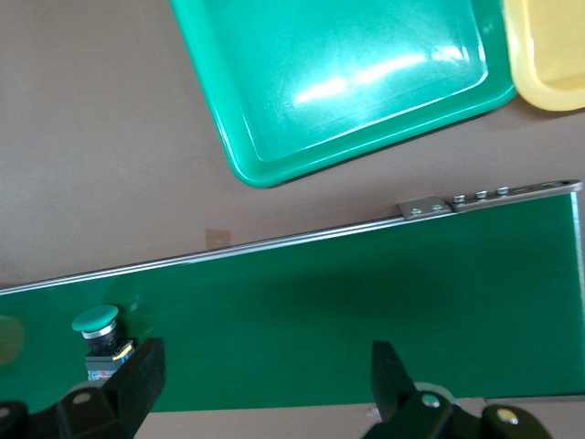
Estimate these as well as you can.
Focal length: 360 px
State whether the green tray at (313,84) lies to the right or left of the yellow tray at (545,29) as seen in the image. left
To avoid the green-capped button, does the gripper go right or left? right
Going by the picture alone, is the green-capped button up or down from the yellow tray at (545,29)? One word. down
Ignoring horizontal offset, is the green tray at (313,84) down or up from the green-capped button in the frame? up
So if the arm pushes the gripper 0.25 metres forward, do the fingertips end up past the green tray at (313,84) or not? Return a boolean. True
